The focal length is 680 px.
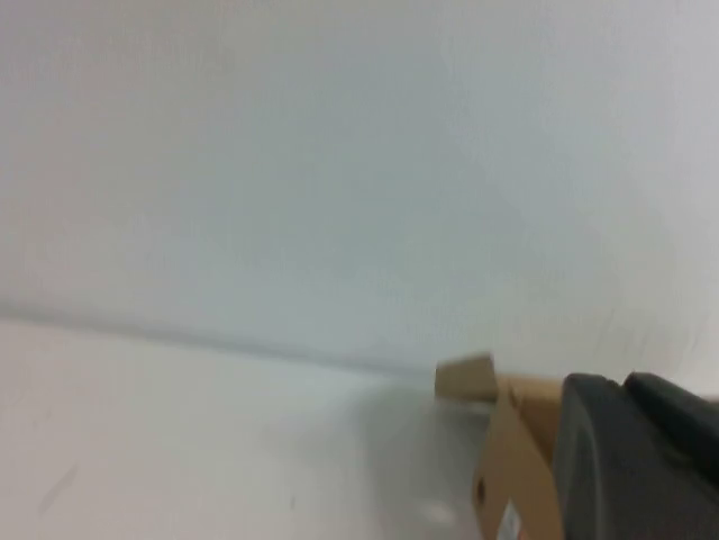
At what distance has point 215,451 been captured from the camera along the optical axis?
2.049 ft

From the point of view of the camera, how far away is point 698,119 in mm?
735

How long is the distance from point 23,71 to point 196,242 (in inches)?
9.69

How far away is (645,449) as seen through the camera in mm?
84

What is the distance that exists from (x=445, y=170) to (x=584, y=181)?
0.513ft

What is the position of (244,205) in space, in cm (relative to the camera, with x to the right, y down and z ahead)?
(-12.6, -9.0, 76.9)

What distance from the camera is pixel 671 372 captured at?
886 mm

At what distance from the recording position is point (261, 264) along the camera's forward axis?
80.5cm

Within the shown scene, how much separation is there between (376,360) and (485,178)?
26.8 cm

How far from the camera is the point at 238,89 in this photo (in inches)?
27.90

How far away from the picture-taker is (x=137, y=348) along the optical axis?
0.78 meters

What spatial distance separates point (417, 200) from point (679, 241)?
0.31m

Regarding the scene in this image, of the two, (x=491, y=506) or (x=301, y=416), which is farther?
(x=301, y=416)

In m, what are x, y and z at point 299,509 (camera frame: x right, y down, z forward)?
(-0.047, 0.188, 0.574)

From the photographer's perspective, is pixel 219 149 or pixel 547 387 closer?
pixel 547 387

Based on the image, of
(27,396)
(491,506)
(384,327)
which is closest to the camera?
(491,506)

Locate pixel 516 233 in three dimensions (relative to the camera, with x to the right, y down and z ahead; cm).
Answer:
(18.6, -6.0, 78.9)

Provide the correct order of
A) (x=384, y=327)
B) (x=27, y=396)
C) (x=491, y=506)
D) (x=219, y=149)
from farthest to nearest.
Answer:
1. (x=384, y=327)
2. (x=219, y=149)
3. (x=27, y=396)
4. (x=491, y=506)

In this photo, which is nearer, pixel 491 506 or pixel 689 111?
pixel 491 506

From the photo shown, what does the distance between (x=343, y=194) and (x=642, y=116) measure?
0.33 metres

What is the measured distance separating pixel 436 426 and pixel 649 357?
324 millimetres

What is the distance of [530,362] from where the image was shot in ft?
2.87

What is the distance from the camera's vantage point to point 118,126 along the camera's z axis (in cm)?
72.9
